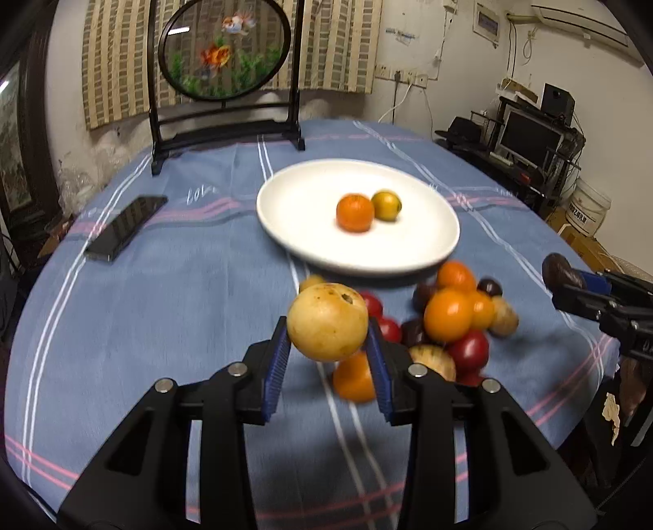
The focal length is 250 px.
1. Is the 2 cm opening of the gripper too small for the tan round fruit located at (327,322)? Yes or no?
yes
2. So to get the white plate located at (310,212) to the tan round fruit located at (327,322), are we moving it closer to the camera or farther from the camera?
closer
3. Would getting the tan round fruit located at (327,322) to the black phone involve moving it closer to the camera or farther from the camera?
farther
